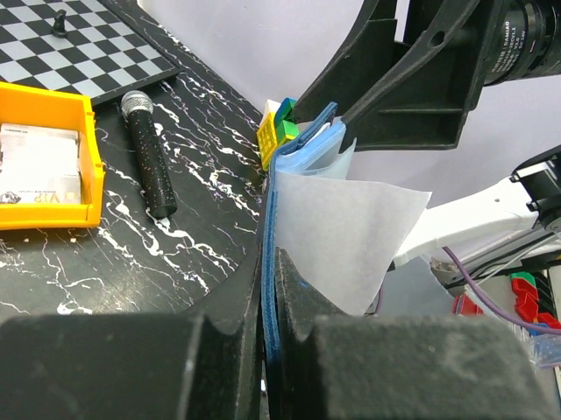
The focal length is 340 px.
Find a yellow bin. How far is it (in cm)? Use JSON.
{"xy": [26, 105], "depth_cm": 44.2}
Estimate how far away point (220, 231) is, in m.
0.557
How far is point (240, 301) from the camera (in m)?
0.086
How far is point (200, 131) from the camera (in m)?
0.660
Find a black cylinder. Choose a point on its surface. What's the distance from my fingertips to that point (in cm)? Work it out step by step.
Where the fingertips would meet: at (269, 254), depth ≈ 14.9 cm
Black cylinder: at (156, 183), depth ≈ 50.6 cm
Forward = object depth − fingertip depth = 50.6 − 14.9 = 35.7 cm
Right of the fingertips ≈ -17.2 cm
Down from the fingertips ≈ -6.2 cm
Total distance = √(forward² + right² + down²) = √(35.7² + (-17.2)² + (-6.2)²) = 40.1 cm
